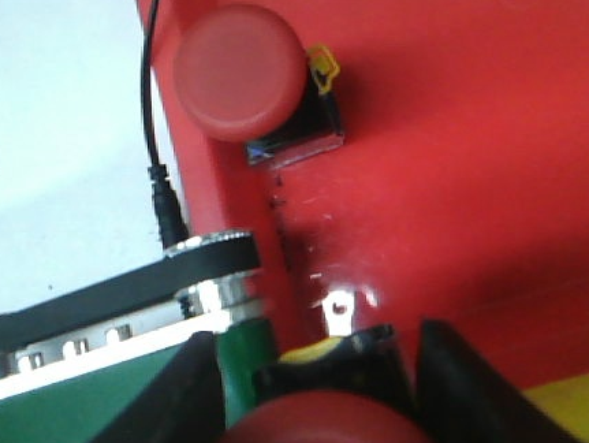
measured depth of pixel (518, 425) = 8.0 cm
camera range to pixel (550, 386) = 23.1 cm
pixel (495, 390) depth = 8.9 cm
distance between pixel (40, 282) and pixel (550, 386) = 19.6 cm
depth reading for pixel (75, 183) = 27.5 cm
